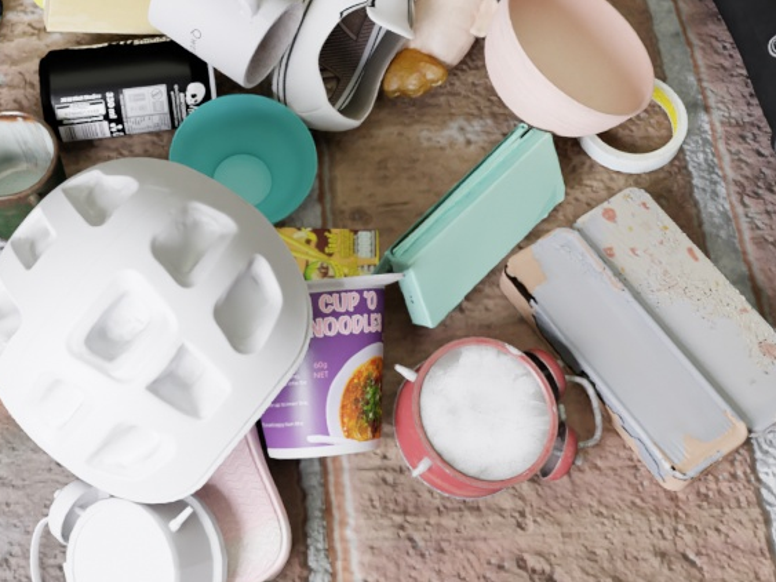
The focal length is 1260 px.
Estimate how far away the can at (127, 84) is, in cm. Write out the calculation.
Endpoints: (40, 99), (213, 77)
Physical span ≈ 15.1 cm
Span in pixels = √((213 − 40)² + (99 − 77)²) = 174 px
Distance from the camera = focal length × physical span ÷ span in pixels = 1260 × 15.1 ÷ 174 = 109.3 cm
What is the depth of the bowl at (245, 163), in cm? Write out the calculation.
Endpoints: (192, 110), (313, 186)
Physical span ≈ 12.0 cm
Span in pixels = √((313 − 192)² + (186 − 110)²) = 143 px
Distance from the camera = focal length × physical span ÷ span in pixels = 1260 × 12.0 ÷ 143 = 105.7 cm
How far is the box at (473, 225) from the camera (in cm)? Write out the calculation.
Endpoints: (403, 297), (555, 145)
Physical span ≈ 17.1 cm
Span in pixels = √((555 − 403)² + (297 − 145)²) = 215 px
Distance from the camera = focal length × physical span ÷ span in pixels = 1260 × 17.1 ÷ 215 = 100.2 cm
